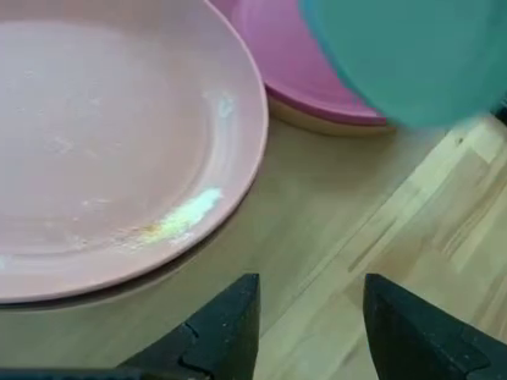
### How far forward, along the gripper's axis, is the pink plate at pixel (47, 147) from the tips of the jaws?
8.1 cm

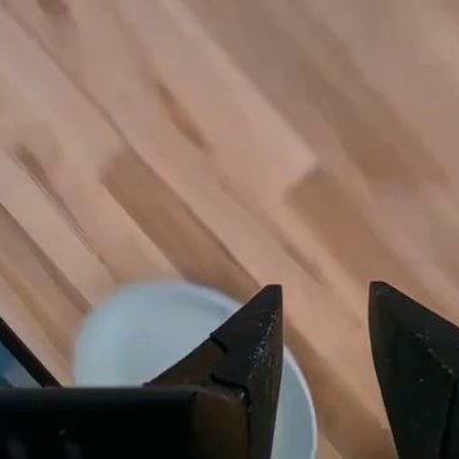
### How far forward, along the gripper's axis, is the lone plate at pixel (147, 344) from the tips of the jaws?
17.6 cm

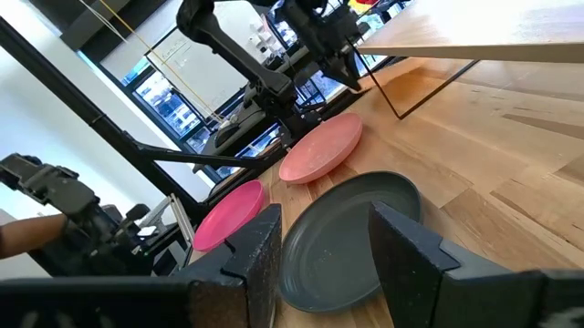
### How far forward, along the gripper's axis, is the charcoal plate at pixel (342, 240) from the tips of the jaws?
21.3 cm

